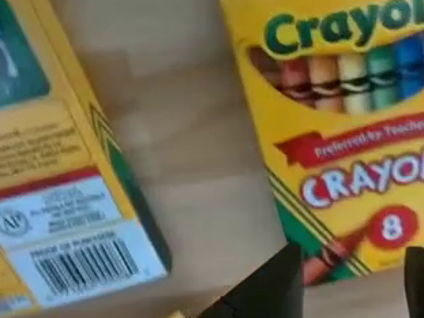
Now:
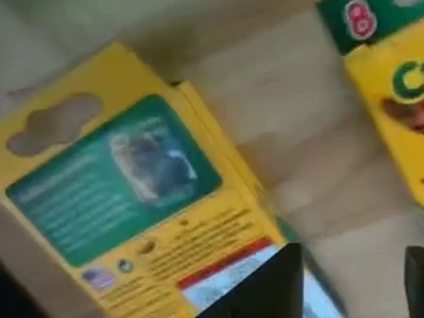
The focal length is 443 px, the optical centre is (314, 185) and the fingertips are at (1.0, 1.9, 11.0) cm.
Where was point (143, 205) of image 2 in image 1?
out of view
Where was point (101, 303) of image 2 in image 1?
out of view
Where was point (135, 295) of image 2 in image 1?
out of view
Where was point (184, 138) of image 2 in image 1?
[8, 24]
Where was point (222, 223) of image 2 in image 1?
[42, 138]
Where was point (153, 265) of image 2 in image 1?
out of view
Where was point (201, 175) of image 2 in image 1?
[23, 75]
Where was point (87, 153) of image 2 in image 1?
out of view
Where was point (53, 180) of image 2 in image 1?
out of view
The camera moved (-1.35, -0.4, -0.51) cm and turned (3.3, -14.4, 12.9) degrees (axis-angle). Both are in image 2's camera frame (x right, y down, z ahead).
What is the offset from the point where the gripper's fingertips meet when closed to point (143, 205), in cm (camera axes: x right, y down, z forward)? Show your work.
In image 1: out of view, so can't triangulate
Estimated depth ≈ 13.3 cm
Right of the camera = (x - centre x) · depth / focal length = (143 - 314) · 13.3 / 443 = -5.1 cm
Down from the camera = (y - centre y) · depth / focal length = (205 - 185) · 13.3 / 443 = 0.6 cm
Offset = (right, down, depth) - fingertips = (-5.1, 0.6, 13.3) - (1.0, 1.9, 11.0) = (-6.1, -1.3, 2.3) cm
Between the fingers? no
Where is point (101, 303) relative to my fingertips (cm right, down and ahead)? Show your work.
In image 1: out of view, so can't triangulate
Estimated depth ≈ 14.7 cm
Right of the camera = (x - centre x) · depth / focal length = (101 - 314) · 14.7 / 443 = -7.1 cm
Down from the camera = (y - centre y) · depth / focal length = (303 - 185) · 14.7 / 443 = 3.9 cm
Offset = (right, down, depth) - fingertips = (-7.1, 3.9, 14.7) - (1.0, 1.9, 11.0) = (-8.1, 2.0, 3.7) cm
Between the fingers? no
